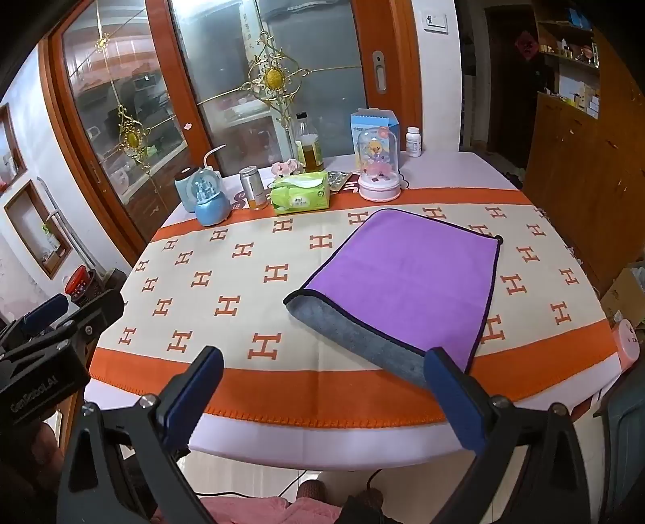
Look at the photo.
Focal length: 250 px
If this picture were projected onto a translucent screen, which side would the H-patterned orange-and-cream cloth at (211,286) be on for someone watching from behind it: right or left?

Right.

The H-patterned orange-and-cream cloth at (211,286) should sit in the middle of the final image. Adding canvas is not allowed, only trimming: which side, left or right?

Right.

